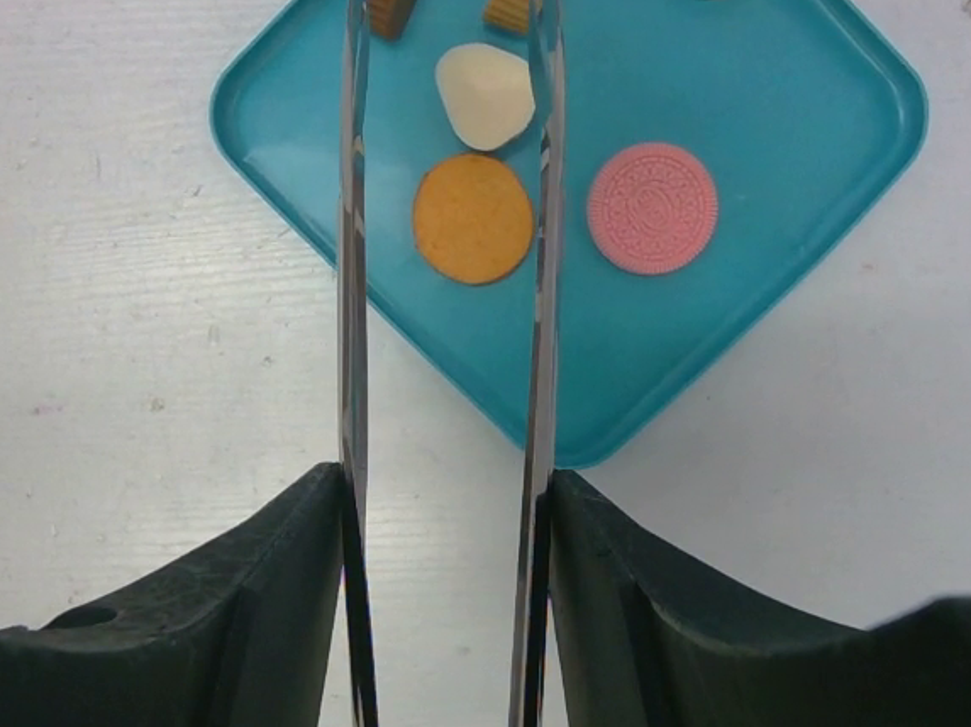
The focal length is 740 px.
To get the pink cookie at (x=653, y=209) to the horizontal middle of the wrist-camera image, which way does it need to be moved sideways?
Answer: left
Left or right: which way does the pink cookie at (x=653, y=209) travel to reach the cream cookie at (x=487, y=95) in this shot?
Answer: left
Looking at this image, is the cream cookie at (x=487, y=95) narrow enough for a gripper whose fingers open to 1 cm? Yes or no?
Answer: no
Which side of the image would the orange cookie at (x=473, y=219) move toward on its way to the teal plate at (x=761, y=134), the left or the right?
Answer: right
To be placed on the cream cookie at (x=487, y=95), does the orange cookie at (x=473, y=219) have to go down or up in the frame?
Answer: up
To reach the pink cookie at (x=653, y=209) in this image, which way should the cream cookie at (x=487, y=95) go vertically?
Answer: down
